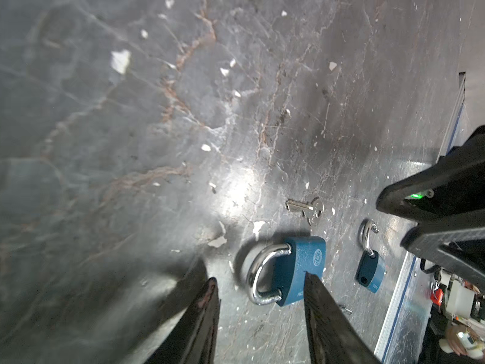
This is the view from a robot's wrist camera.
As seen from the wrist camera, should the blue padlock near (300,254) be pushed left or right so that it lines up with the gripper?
left
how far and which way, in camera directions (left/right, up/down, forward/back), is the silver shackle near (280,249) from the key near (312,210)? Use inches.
left: 1.0 inches, down: 0.6 inches, back: 1.2 inches
